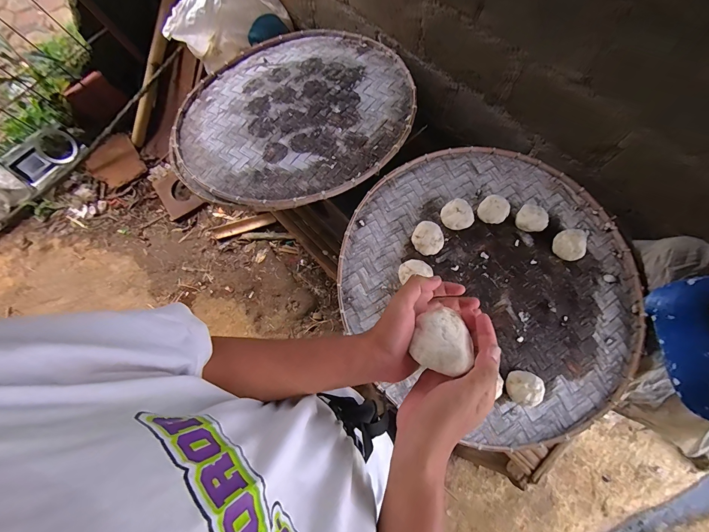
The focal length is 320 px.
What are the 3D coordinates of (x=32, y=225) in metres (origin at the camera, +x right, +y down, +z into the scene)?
(-1.415, -0.178, 1.390)

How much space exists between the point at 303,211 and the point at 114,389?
85.7 cm

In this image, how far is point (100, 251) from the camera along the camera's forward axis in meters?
1.378

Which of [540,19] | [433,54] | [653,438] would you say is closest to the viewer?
[540,19]

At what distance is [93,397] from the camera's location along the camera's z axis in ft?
0.631

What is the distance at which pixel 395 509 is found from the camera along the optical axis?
310mm

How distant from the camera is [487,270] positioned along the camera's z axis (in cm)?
76.5

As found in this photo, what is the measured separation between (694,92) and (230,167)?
40.60 inches

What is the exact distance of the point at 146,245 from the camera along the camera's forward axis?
1442 millimetres

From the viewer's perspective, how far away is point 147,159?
1.533 meters

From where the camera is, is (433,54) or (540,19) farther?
(433,54)

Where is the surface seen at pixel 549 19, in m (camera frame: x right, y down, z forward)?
(0.410, -0.520, 0.670)

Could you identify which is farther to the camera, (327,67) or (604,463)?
(604,463)

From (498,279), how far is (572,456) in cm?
91.9

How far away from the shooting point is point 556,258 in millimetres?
773

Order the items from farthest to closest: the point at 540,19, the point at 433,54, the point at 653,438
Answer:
the point at 653,438 > the point at 433,54 > the point at 540,19

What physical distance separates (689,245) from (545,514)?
1.036 m

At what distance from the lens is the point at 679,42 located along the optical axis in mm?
584

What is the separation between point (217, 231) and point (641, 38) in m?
1.498

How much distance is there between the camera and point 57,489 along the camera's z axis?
141mm

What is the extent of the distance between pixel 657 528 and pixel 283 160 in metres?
1.853

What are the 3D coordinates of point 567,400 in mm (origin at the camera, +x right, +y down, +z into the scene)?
(464, 293, 692)

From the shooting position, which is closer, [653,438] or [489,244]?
[489,244]
